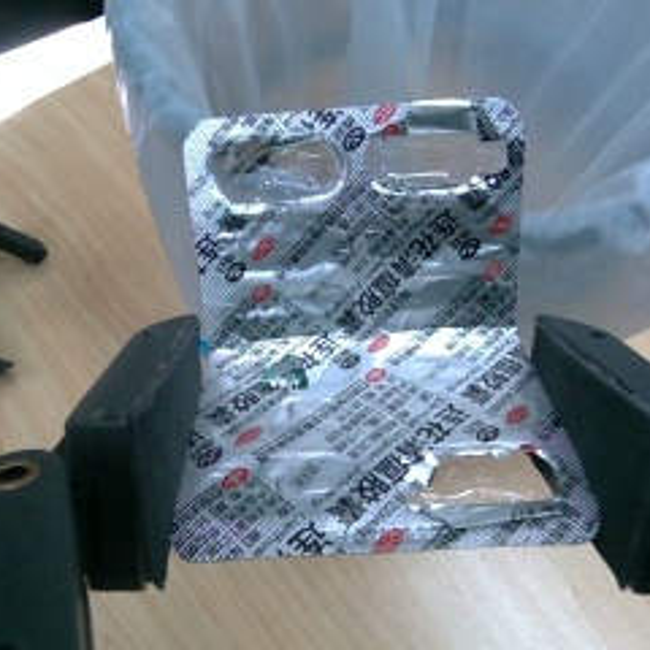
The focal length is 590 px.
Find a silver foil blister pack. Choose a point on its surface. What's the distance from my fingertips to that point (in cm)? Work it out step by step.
Where the fingertips would meet: pixel (359, 358), depth ~ 11.2 cm
Silver foil blister pack: pixel (375, 399), depth ~ 9.6 cm
Forward = object depth - fingertip depth = 9.6 - 11.2 = -1.6 cm
Right of the fingertips ~ 0.1 cm
Down from the fingertips ~ 0.6 cm
Distance = sqrt(forward**2 + right**2 + down**2) = sqrt((-1.6)**2 + 0.1**2 + 0.6**2) = 1.7 cm
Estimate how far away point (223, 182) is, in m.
0.101
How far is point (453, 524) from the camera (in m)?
0.081
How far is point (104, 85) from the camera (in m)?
0.565
